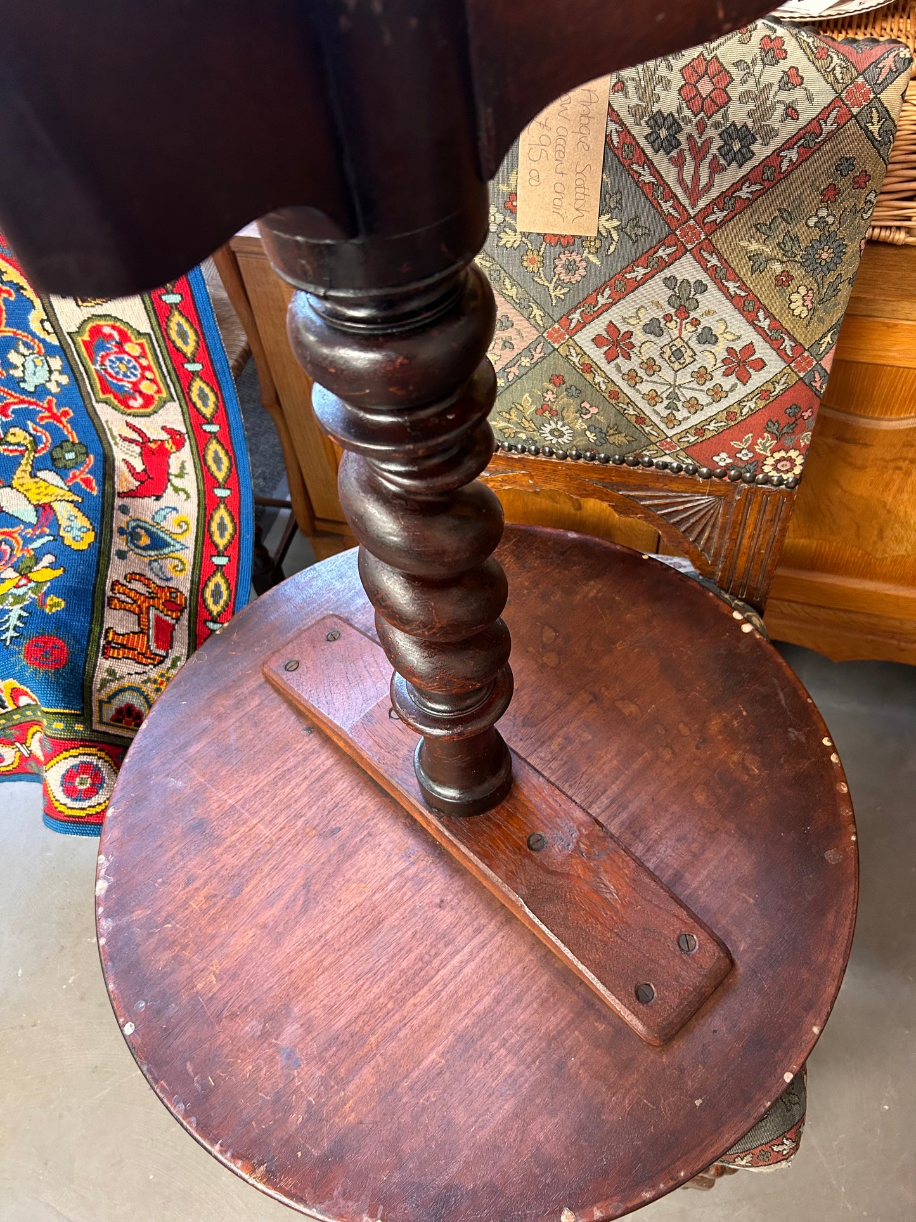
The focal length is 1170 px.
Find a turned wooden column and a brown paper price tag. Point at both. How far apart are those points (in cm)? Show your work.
Turned wooden column: pixel (421, 508), depth ≈ 63.8 cm
Brown paper price tag: pixel (565, 164), depth ≈ 86.8 cm
Gap in the image plane ≈ 29.2 cm
Depth gap = 86.8 − 63.8 = 23.0 cm
Distance = √(gap in the image plane² + depth gap²) = √(29.2² + 23.0²) = 37.2 cm
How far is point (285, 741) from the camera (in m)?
0.969
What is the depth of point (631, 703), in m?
0.975
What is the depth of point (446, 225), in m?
0.537
